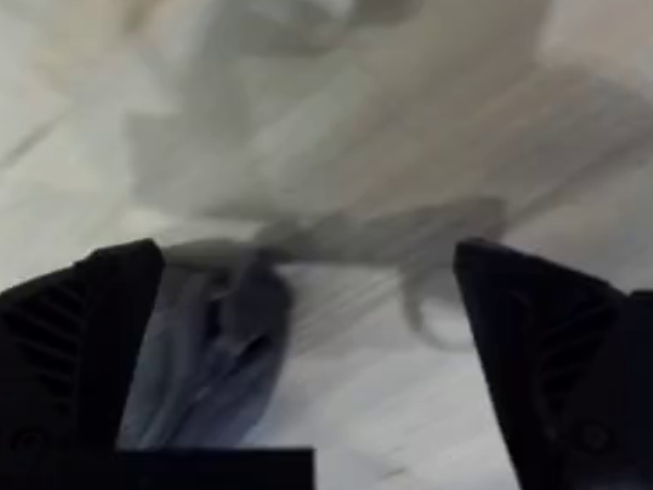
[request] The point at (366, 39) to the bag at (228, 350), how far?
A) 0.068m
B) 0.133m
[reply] B
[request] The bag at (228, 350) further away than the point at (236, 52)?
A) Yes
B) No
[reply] A
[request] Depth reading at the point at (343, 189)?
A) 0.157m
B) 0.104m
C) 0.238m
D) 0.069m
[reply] C
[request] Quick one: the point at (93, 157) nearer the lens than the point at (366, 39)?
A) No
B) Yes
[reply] A
